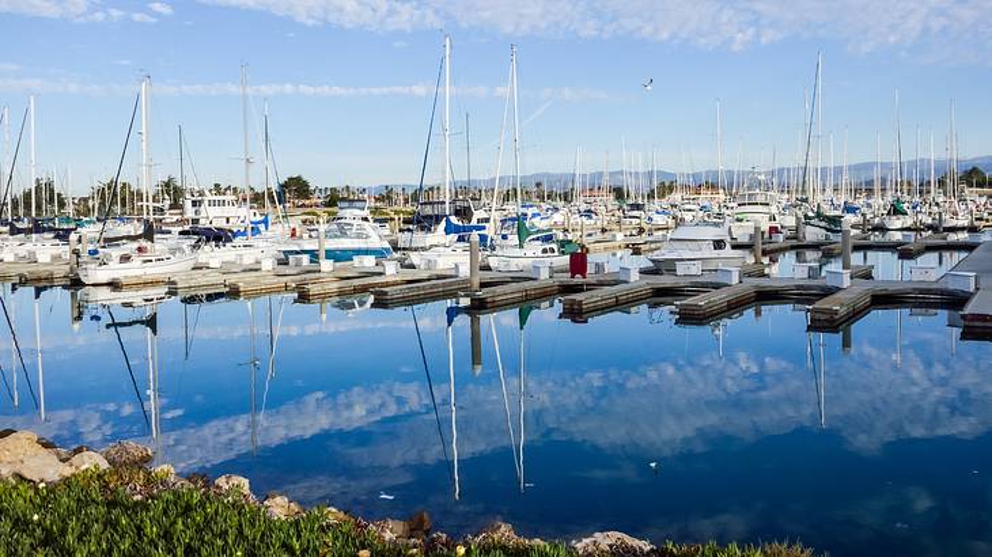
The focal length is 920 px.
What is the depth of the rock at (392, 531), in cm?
912.1
